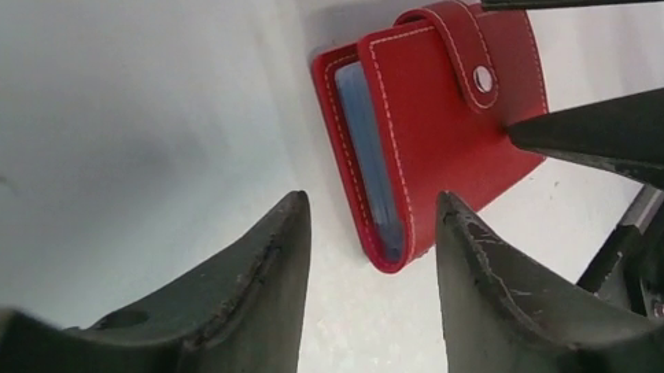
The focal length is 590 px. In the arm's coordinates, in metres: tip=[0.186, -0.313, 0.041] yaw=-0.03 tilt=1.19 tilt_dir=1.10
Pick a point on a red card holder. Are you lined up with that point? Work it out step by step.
Red card holder: at (453, 73)
Spot straight below the gripper: (280, 206)
Offset right in the picture ≈ 0.054 m
Offset up in the picture ≈ 0.045 m
Picture right, in the arm's axes = (cos(yaw), sin(yaw)) = (cos(-0.03), sin(-0.03)) = (1.000, -0.030)
Picture up, in the arm's axes = (-sin(yaw), cos(yaw)) = (0.030, 1.000)
Move = offset right × picture right + offset up × picture up = 0.054 × (1.000, -0.030) + 0.045 × (0.030, 1.000) = (0.055, 0.043) m
Goal = tip + move = (0.186, -0.313) + (0.055, 0.043) = (0.241, -0.270) m
Length of the move = √(0.055² + 0.043²) = 0.070 m
Lined up (within 0.02 m)? 0.070 ≥ 0.02, so no
